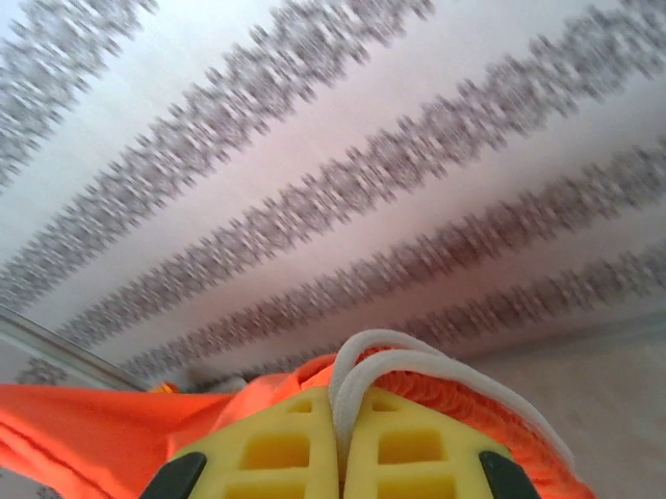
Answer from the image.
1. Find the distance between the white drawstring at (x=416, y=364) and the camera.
~93mm
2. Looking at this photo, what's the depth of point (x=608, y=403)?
~457mm
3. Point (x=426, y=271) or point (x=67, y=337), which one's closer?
Point (x=426, y=271)
